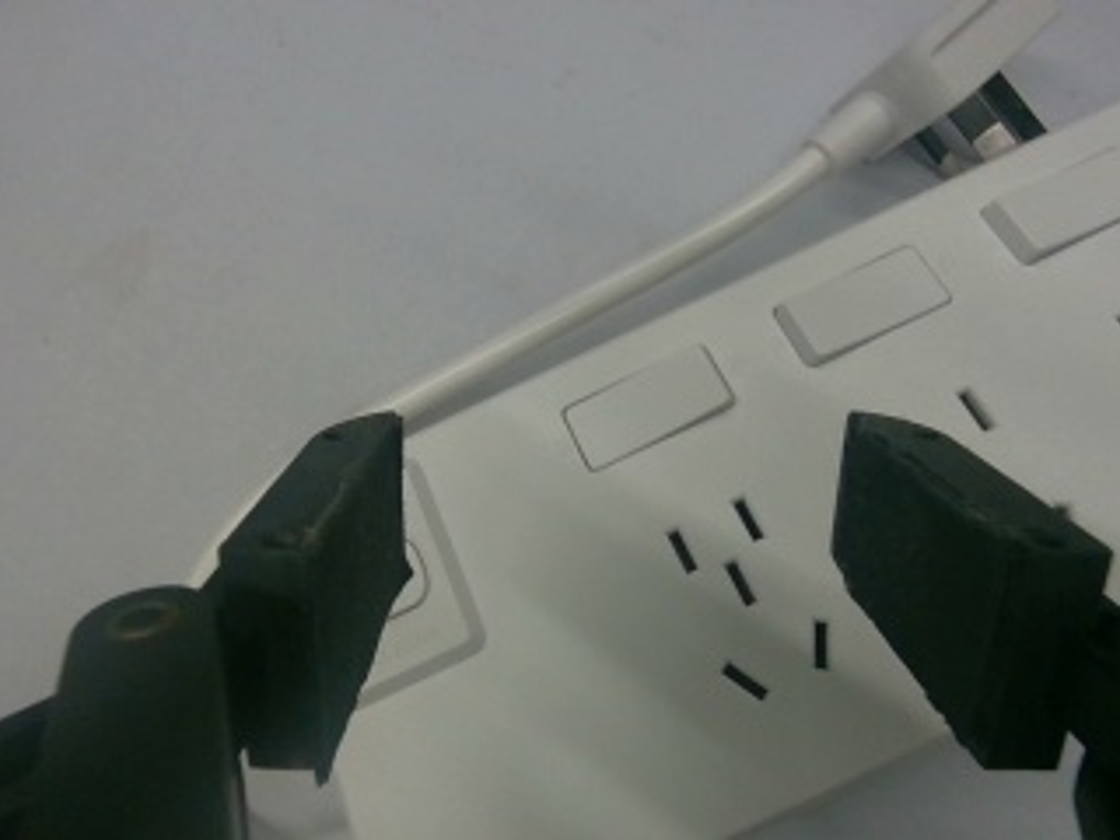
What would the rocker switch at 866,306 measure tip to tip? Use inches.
About 1.2 inches.
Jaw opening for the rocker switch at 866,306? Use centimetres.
Around 1.3 centimetres, I'd say.
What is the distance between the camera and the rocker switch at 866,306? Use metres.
Depth: 0.140 metres.
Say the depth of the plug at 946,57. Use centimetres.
Close to 14.6 centimetres.
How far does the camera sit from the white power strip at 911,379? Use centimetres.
It's about 13.6 centimetres away.
